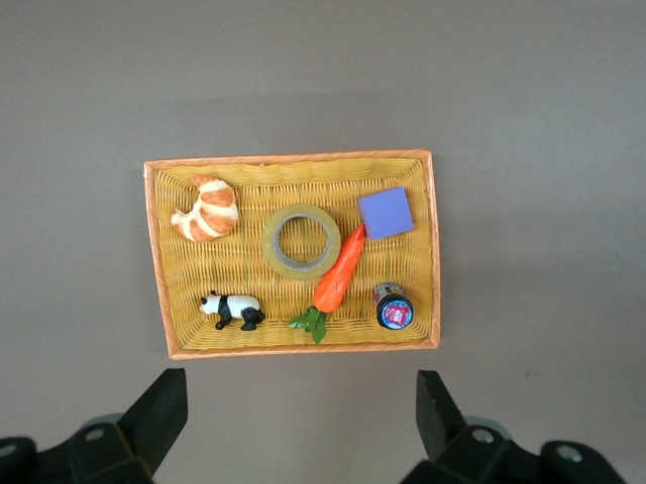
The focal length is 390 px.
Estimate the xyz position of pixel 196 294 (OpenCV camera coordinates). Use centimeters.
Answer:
(-20.1, 7.5, 60.5)

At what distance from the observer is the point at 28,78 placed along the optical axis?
0.572 m

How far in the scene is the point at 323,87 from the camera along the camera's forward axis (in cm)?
57.8

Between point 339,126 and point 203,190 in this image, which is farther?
point 339,126

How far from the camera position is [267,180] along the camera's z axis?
58.2 centimetres

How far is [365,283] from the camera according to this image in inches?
24.04

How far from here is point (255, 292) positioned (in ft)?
2.014

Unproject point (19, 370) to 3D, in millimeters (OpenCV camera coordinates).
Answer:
(-496, 201, 627)

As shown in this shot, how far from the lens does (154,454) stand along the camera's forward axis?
0.124 meters

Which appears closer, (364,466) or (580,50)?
(580,50)

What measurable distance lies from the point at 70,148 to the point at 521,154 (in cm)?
68.4

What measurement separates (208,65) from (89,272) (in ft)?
1.210

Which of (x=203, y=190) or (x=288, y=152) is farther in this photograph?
(x=288, y=152)

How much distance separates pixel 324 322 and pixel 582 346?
0.425m

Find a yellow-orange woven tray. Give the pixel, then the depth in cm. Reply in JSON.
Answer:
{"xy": [162, 252], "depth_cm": 55.1}

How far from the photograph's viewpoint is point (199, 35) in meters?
0.567

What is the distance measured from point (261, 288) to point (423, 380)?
19.36 inches

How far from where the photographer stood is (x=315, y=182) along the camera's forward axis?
0.592 m
